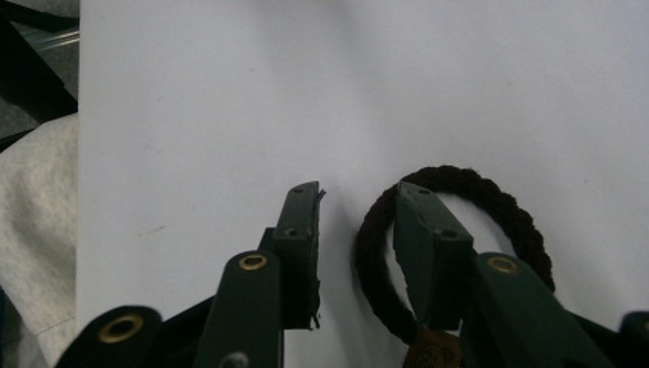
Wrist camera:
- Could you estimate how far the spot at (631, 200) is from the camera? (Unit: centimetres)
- 11.0 cm
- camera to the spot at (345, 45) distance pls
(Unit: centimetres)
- 14.3 cm
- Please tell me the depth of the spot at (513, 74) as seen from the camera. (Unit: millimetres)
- 131 mm
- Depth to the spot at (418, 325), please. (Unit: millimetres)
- 95 mm
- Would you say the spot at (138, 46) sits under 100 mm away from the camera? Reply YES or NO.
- NO
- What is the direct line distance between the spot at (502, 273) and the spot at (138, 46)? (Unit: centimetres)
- 17.1 cm
